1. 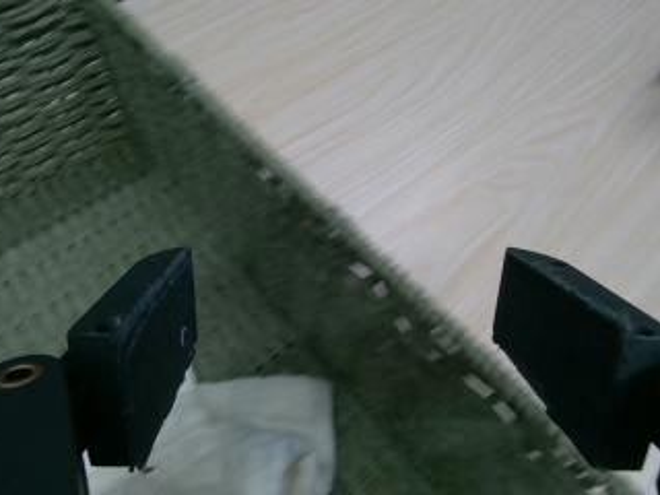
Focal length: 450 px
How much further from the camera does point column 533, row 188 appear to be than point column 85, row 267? around 6.3 cm
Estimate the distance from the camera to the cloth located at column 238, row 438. around 18.5 cm
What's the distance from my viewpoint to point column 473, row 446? around 16.3 cm
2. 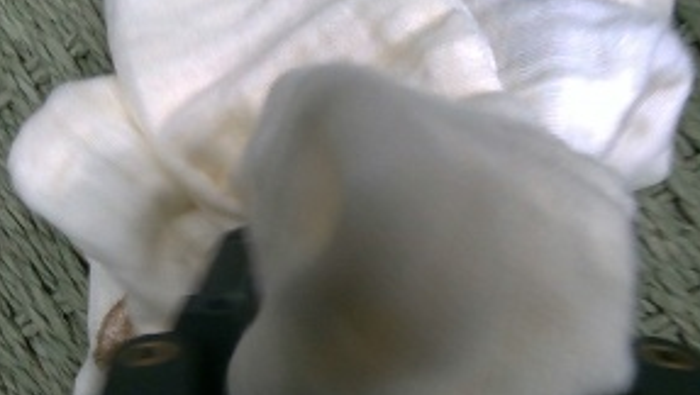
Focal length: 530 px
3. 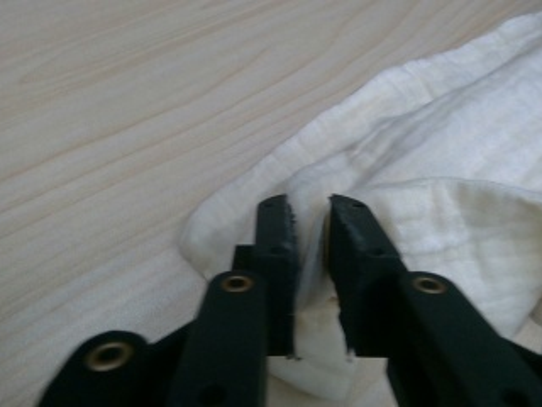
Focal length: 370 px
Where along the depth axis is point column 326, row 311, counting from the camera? around 9.6 cm
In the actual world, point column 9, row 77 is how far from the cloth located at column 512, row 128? around 21.5 cm
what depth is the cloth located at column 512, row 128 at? around 12.2 cm
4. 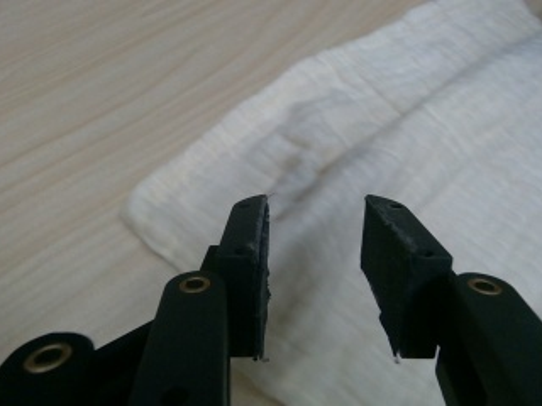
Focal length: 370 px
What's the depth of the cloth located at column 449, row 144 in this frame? around 18.8 cm
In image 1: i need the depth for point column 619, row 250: around 30.2 cm
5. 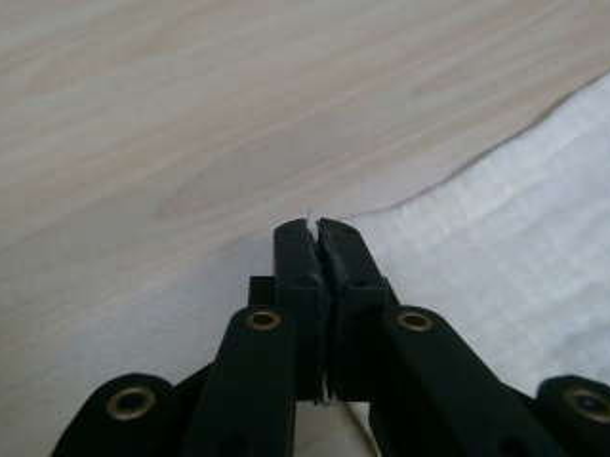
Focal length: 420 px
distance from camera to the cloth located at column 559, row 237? around 13.4 cm
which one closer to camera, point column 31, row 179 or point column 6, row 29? point column 31, row 179
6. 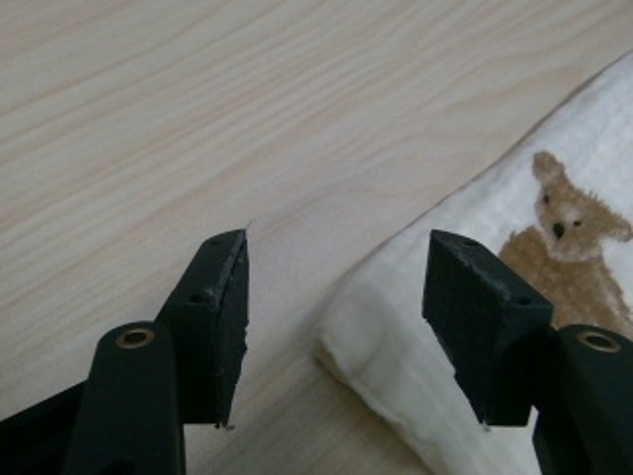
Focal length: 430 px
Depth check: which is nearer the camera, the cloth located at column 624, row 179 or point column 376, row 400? point column 376, row 400
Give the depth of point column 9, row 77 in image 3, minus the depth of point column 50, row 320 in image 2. 5.7 cm
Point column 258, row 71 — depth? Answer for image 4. around 21.3 cm
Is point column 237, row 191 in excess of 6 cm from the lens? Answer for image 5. yes
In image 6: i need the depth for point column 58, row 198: around 15.2 cm
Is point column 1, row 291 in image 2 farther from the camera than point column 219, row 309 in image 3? yes
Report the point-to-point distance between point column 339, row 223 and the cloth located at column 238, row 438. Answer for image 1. around 10.3 cm
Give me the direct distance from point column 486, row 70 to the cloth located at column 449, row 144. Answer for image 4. around 6.5 cm
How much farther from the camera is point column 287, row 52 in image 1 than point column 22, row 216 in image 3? 23.6 cm
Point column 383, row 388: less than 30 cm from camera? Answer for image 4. yes
